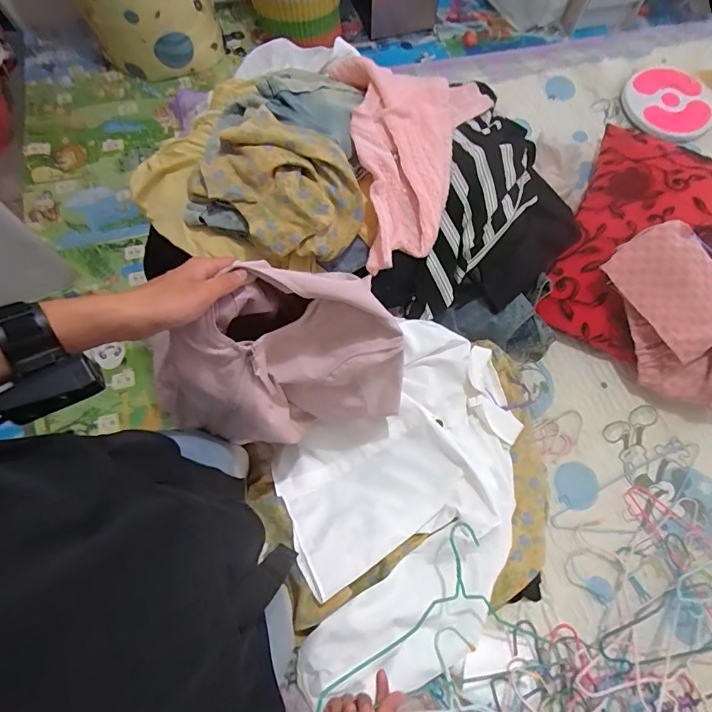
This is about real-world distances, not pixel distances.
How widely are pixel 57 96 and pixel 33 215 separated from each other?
22.20 inches

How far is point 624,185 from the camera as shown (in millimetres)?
959

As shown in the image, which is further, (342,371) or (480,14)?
(480,14)

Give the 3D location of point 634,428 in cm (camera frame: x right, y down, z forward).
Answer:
(59.3, 15.3, 90.9)

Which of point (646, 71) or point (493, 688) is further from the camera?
point (646, 71)

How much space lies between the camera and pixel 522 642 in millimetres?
763

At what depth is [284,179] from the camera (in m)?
0.673

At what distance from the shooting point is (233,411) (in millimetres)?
562

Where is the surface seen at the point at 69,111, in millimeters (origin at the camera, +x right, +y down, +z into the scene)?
(-1085, -935, 1699)

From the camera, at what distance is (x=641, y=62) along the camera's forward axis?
3.861ft

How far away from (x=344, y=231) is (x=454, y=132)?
1.063 feet

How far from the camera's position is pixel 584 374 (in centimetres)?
94.9

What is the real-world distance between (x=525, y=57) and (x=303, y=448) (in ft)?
4.059

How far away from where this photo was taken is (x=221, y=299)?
44.7cm

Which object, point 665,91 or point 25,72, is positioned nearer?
point 665,91

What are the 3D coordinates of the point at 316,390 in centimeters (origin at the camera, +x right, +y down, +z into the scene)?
(-5.5, 4.9, 64.6)

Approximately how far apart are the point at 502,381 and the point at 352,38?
163.4 cm

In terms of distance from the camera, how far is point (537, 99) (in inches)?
45.58

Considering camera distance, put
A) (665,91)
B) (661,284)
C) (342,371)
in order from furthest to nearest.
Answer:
(665,91) → (661,284) → (342,371)

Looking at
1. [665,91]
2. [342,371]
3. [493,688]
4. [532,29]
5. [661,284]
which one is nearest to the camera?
[342,371]

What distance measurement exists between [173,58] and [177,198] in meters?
1.224

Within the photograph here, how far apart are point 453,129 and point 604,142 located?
507 millimetres

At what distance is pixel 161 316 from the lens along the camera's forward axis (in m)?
0.407
